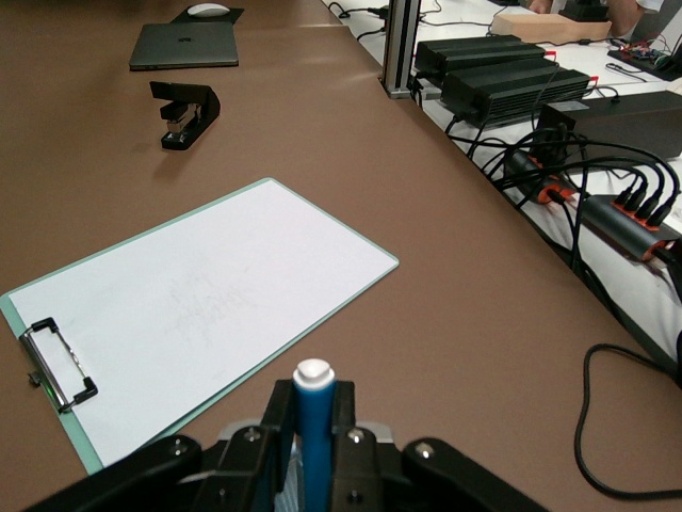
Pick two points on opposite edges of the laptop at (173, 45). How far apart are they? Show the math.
Physical size: about 21.2 cm
Edge pixels: (134, 47), (235, 43)
Size in the image = sqrt((235 - 134)^2 + (47 - 43)^2) = 101 px
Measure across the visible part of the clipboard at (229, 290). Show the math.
Physical size: about 30.8 cm
Edge pixels: (42, 387), (350, 229)
Size in the image = sqrt((350 - 42)^2 + (387 - 229)^2) = 346 px
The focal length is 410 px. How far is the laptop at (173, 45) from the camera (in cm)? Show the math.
Distance from the camera = focal length * physical size / size in the image = 410 * 21.2 / 101 = 86.1 cm
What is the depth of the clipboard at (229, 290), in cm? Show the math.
Distance from the camera = focal length * physical size / size in the image = 410 * 30.8 / 346 = 36.5 cm
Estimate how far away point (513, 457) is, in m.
0.285
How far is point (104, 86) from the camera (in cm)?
74.4
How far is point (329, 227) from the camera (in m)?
0.464
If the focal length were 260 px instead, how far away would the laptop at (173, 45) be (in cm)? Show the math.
Distance from the camera = focal length * physical size / size in the image = 260 * 21.2 / 101 = 54.6 cm
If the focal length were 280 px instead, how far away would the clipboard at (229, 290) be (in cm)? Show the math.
Distance from the camera = focal length * physical size / size in the image = 280 * 30.8 / 346 = 24.9 cm
